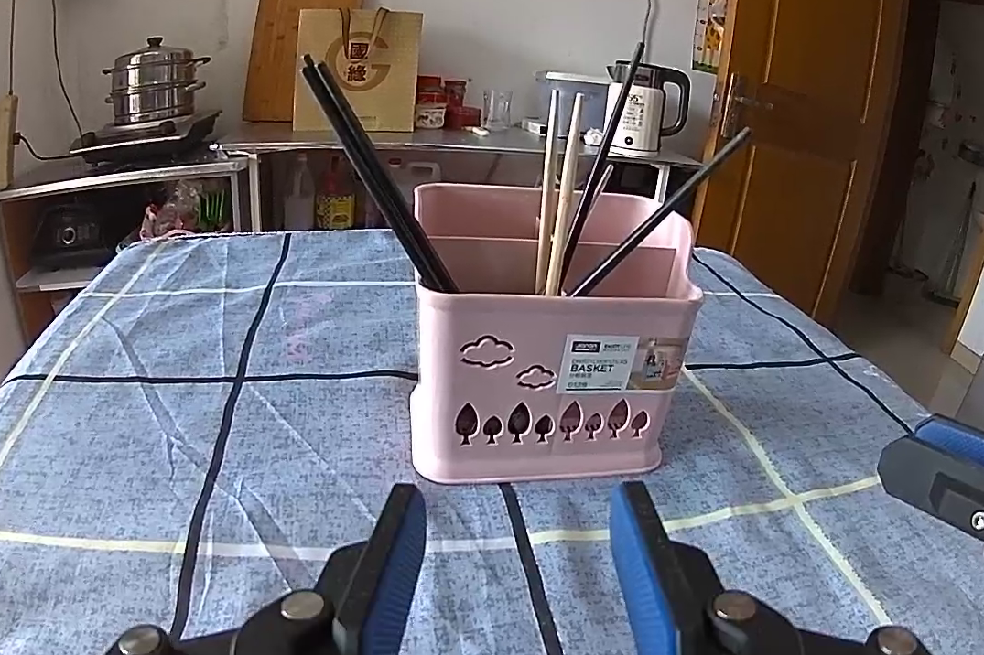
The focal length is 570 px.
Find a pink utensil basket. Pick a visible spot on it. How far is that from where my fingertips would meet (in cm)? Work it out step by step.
Where the fingertips would meet: pixel (513, 500), depth ≈ 13.1 cm
Pink utensil basket: pixel (530, 386), depth ≈ 28.3 cm
Forward = object depth − fingertip depth = 28.3 − 13.1 = 15.2 cm
Right of the fingertips ≈ 0.8 cm
Down from the fingertips ≈ -1.8 cm
Total distance = √(forward² + right² + down²) = √(15.2² + 0.8² + (-1.8)²) = 15.3 cm
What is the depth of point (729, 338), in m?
0.481
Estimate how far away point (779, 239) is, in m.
1.581
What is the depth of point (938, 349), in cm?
235.7
